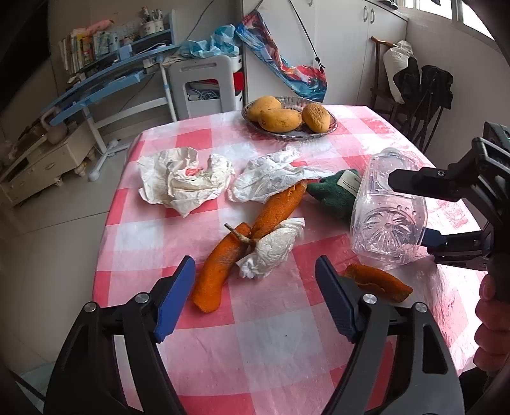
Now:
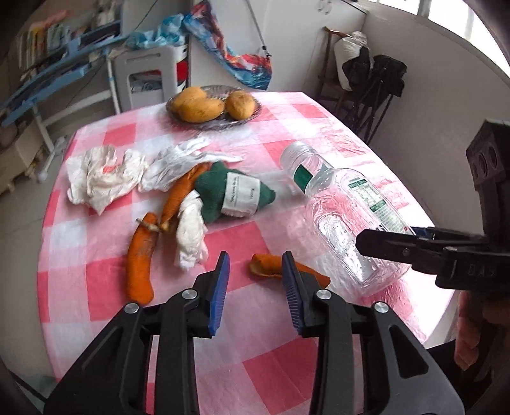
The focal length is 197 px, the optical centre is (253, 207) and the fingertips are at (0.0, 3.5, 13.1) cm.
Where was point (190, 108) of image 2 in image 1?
[271, 118]
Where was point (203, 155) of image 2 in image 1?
[301, 170]
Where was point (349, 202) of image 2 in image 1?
[427, 217]
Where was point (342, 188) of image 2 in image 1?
[423, 203]
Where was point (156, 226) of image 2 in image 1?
[248, 238]
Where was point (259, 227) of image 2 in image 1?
[350, 240]
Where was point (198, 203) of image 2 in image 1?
[297, 222]
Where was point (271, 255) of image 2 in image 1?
[363, 265]
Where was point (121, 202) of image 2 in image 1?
[206, 207]
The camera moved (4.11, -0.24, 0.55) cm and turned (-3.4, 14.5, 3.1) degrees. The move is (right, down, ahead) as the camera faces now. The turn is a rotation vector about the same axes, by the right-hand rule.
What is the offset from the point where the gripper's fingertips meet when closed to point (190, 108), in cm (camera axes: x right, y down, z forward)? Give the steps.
Match in image 1: (271, 118)
Lens distortion: too large to triangulate
Depth ≈ 23.6 cm
Right of the camera ≈ -8.8 cm
Down from the camera ≈ -13.6 cm
From the fingertips = (right, down, depth) - fingertips = (-8.8, -13.6, 23.6) - (0.0, 3.5, 13.1) = (-8.8, -17.1, 10.5) cm
Between the fingers? no
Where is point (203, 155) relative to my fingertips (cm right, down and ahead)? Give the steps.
Match in image 1: (301, 170)
Lens distortion: too large to triangulate
Depth ≈ 19.1 cm
Right of the camera ≈ -5.1 cm
Down from the camera ≈ -5.3 cm
From the fingertips = (right, down, depth) - fingertips = (-5.1, -5.3, 19.1) - (0.0, 3.5, 13.1) = (-5.1, -8.8, 6.0) cm
Between the fingers? no
